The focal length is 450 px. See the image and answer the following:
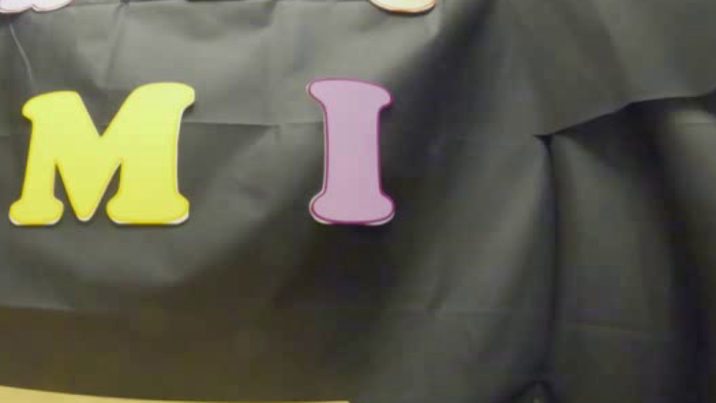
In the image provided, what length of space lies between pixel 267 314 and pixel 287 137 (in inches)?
14.46

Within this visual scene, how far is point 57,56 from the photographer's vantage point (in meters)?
0.771

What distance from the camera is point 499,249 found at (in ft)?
2.707

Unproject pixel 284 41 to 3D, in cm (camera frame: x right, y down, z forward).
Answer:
(-13.2, -39.6, 89.1)

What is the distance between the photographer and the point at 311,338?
74.2 centimetres

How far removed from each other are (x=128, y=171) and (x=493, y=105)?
0.756 meters

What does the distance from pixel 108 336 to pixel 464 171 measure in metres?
0.758

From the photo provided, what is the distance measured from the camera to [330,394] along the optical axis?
734 millimetres

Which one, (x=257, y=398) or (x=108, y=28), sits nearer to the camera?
(x=257, y=398)

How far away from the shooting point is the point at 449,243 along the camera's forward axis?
0.820 metres

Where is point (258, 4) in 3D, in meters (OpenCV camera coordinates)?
(-0.187, -0.529, 0.916)

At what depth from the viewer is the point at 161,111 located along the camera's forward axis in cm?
78.2

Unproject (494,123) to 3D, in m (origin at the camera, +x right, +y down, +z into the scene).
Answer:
(0.298, -0.196, 0.901)

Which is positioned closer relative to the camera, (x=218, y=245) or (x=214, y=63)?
(x=218, y=245)

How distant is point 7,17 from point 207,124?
2.282 feet

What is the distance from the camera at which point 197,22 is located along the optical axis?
2.864ft

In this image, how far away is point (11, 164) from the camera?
675 millimetres

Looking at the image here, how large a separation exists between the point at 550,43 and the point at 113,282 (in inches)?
42.30

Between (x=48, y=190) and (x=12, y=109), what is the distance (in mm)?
259

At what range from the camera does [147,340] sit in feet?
2.176

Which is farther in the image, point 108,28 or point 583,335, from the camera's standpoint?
point 108,28
